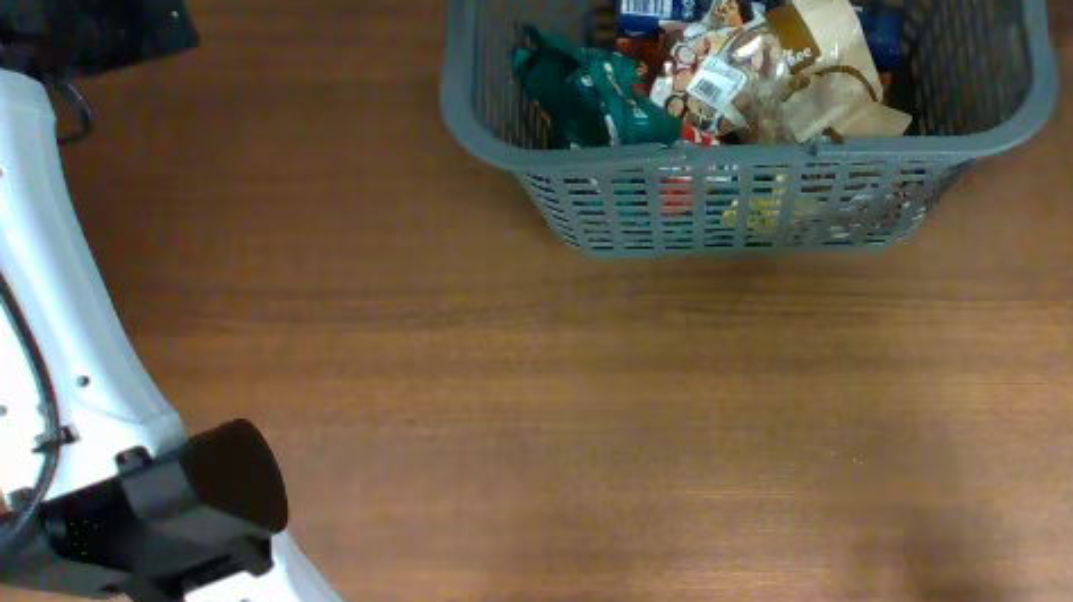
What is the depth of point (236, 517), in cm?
47.8
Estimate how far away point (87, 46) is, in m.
0.59
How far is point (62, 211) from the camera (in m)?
0.46
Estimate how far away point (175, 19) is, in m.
0.63
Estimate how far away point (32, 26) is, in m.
0.47
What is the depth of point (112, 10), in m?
0.60
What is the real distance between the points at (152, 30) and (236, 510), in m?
0.31
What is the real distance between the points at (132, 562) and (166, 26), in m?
0.32
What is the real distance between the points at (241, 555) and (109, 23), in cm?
31.9
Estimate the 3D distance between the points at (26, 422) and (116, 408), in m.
0.04
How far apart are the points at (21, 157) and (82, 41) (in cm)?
16.8
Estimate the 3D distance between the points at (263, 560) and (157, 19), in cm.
33.2
